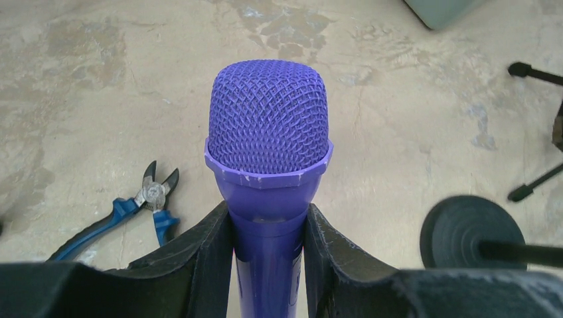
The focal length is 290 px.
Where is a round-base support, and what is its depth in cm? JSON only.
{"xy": [466, 221], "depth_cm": 28.7}
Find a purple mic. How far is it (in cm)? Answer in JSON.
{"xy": [268, 146], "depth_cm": 9.5}
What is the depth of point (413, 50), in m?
0.34
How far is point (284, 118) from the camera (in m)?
0.09
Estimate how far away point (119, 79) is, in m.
0.29
